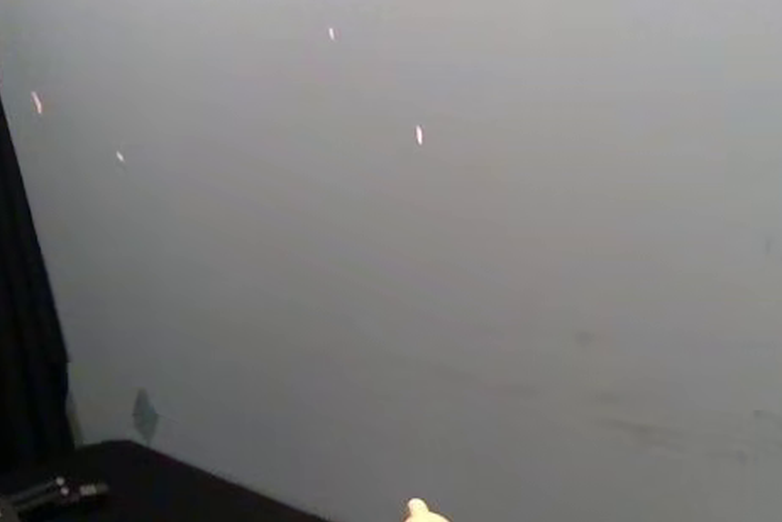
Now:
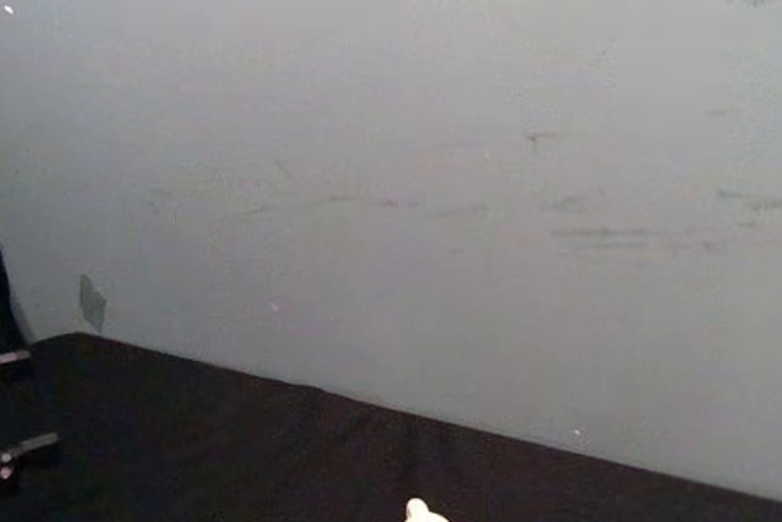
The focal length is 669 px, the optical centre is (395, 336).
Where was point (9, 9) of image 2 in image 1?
[120, 156]
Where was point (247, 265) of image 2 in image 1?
[304, 406]
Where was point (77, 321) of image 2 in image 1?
[126, 427]
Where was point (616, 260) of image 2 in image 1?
[657, 456]
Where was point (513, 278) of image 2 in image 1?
[558, 457]
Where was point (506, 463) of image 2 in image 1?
out of view
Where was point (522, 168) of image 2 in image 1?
[573, 362]
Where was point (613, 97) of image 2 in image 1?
[661, 316]
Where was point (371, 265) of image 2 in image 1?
[423, 425]
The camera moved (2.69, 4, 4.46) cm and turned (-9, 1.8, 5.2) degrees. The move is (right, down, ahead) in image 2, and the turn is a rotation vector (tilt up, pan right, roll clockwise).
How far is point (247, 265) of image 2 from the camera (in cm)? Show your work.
In image 1: (304, 406)
Lens distortion: small
Without the rotation = (304, 406) rotated by (9, -1.8, -5.2) degrees = (285, 310)
Parallax in y = 310 - 265 = 45 px
Pixels from centre = 310 - 336 = -26 px
Depth = (focal length * move down - pixels from centre * move ahead) / parallax = (669 * 4 - (-26) * 4.46) / 45 = (2676 - (-115.96)) / 45 = 2791.96 / 45 = 62.0 cm
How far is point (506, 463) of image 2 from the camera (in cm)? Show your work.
In image 1: out of view, so can't triangulate
Depth: about 46.6 cm
